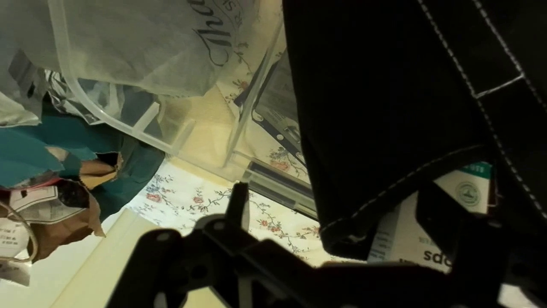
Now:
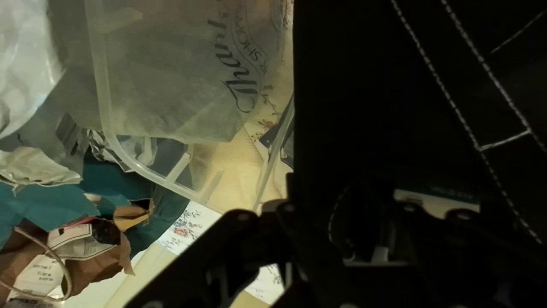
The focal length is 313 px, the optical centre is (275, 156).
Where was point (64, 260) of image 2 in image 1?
[29, 223]
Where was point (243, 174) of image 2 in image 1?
[217, 137]
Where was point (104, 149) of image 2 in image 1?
[66, 101]
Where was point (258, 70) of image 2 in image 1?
[233, 22]
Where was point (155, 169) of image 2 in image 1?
[122, 119]
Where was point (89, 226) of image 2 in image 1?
[54, 188]
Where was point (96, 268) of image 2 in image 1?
[64, 231]
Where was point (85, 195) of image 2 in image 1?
[47, 148]
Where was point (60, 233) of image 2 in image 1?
[23, 196]
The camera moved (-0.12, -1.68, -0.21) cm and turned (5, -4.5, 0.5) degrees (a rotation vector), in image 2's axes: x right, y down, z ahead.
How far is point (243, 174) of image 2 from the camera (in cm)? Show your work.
In image 1: (217, 137)
Lens distortion: small
Corrected for the turn = (217, 137) rotated by (-5, 4.5, -0.5) degrees = (242, 165)
Disparity in y = 165 − 174 = -9 px, too small to triangulate
Depth by eye ≈ 55.6 cm
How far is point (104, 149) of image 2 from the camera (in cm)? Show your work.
In image 1: (66, 101)
Lens distortion: small
Corrected for the turn = (66, 101) rotated by (-5, 4.5, -0.5) degrees = (102, 132)
Disparity in y = 132 − 149 = -17 px
Pixels from centre = 132 − 156 = -24 px
Depth = (focal length × move down − pixels from centre × move ahead) ÷ disparity = (313 × (-1.68) − (-24) × (-0.21)) ÷ (-17) = (-525.84 − 5.04) ÷ (-17) = -530.88 ÷ (-17) = 31.2 cm
